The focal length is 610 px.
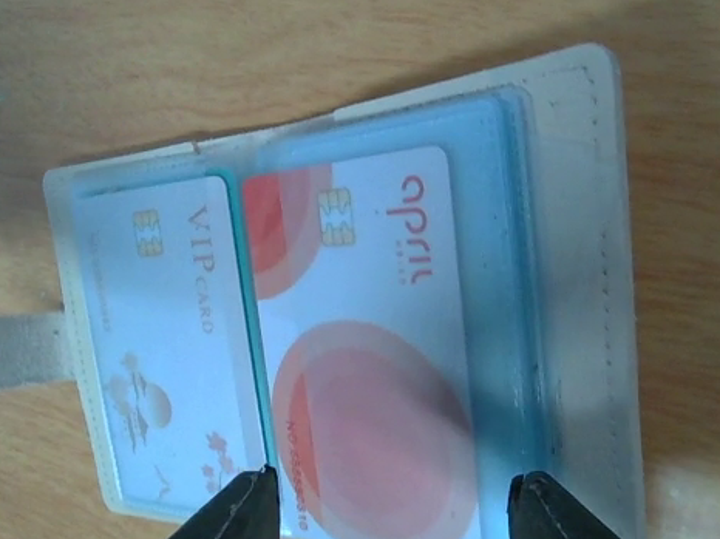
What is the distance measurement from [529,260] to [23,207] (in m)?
0.160

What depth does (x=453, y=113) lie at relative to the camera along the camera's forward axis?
104 mm

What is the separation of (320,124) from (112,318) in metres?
0.081

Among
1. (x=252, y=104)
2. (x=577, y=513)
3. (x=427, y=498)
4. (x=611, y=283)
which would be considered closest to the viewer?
(x=577, y=513)

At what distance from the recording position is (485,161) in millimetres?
102

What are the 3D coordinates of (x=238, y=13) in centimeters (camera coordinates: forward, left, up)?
(14.4, 2.8, 6.0)

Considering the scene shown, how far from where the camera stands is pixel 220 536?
73mm

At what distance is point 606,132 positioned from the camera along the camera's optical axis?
9.5cm

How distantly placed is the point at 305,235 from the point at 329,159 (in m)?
0.017

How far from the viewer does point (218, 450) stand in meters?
0.156

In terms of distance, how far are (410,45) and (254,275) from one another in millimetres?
60

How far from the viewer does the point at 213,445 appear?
0.156 m

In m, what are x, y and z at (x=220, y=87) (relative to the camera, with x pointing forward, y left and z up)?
(0.150, 0.034, 0.044)

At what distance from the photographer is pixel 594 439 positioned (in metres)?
0.102

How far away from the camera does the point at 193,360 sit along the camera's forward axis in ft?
0.508

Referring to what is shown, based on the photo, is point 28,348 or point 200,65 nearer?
point 200,65

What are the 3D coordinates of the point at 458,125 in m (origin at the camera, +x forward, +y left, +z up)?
(0.104, -0.017, 0.025)

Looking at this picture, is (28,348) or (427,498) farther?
(28,348)

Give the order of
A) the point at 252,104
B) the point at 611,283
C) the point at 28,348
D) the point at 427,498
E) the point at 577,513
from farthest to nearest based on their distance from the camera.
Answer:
1. the point at 28,348
2. the point at 252,104
3. the point at 427,498
4. the point at 611,283
5. the point at 577,513

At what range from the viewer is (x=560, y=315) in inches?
4.00

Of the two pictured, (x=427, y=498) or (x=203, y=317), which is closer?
(x=427, y=498)

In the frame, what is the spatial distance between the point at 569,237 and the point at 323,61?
6.9 cm

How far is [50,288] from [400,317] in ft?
0.419
